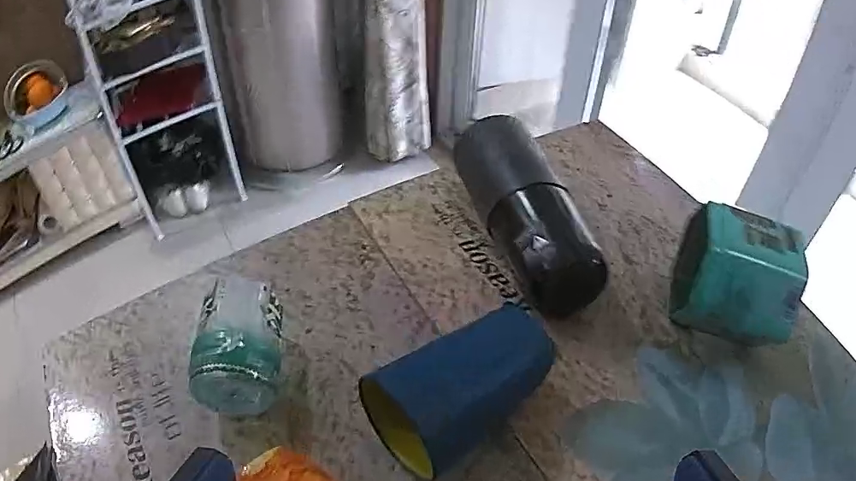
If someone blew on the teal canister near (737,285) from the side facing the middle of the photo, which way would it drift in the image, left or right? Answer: right
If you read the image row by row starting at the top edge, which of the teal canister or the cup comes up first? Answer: the teal canister
